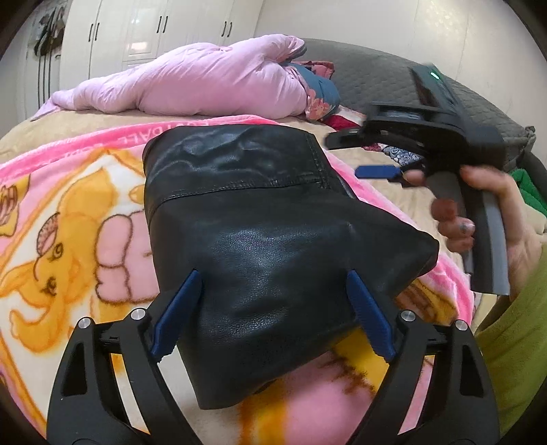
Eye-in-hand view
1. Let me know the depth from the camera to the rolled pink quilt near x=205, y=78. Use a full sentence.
From where the picture was taken, the rolled pink quilt near x=205, y=78 is about 21.5 inches away.
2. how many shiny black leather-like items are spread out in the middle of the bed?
one
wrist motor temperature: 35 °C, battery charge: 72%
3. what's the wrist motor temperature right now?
the wrist motor is at 35 °c.
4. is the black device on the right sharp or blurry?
a bit blurry
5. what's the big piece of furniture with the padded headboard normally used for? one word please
sleeping
